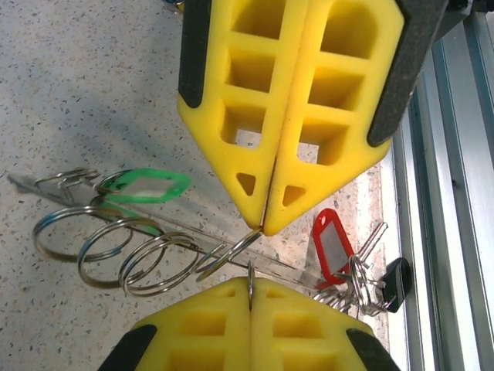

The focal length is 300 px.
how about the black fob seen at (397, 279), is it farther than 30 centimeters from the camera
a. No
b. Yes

a

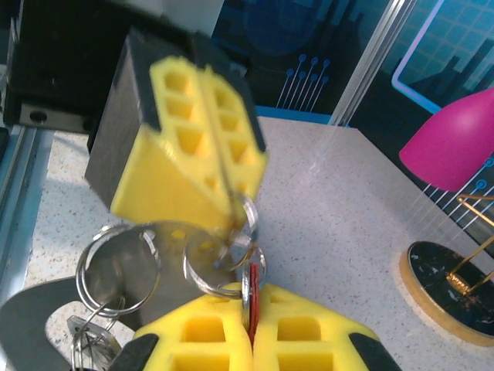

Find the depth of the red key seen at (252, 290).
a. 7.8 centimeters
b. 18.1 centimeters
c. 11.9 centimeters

a

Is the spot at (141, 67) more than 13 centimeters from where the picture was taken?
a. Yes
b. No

b

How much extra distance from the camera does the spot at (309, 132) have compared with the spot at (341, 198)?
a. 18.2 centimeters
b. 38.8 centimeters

a

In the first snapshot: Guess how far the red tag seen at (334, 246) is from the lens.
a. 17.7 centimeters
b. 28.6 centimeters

a

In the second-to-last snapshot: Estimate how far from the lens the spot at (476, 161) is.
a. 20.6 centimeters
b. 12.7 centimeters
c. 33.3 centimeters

a

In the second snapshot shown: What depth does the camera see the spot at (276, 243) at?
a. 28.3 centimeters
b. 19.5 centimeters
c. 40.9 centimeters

c

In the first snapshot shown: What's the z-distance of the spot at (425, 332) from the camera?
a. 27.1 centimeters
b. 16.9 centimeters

b

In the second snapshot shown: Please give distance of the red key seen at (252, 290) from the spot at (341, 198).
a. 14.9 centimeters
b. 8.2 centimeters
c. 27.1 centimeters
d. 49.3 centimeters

d

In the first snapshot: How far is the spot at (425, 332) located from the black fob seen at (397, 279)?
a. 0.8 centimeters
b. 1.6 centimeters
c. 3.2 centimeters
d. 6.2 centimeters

c

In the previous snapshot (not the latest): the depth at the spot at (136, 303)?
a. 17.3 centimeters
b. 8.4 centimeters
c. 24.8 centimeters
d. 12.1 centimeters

a

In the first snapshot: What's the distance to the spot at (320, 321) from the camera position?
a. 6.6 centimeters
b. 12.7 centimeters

a

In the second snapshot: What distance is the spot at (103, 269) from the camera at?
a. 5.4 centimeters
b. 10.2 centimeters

b

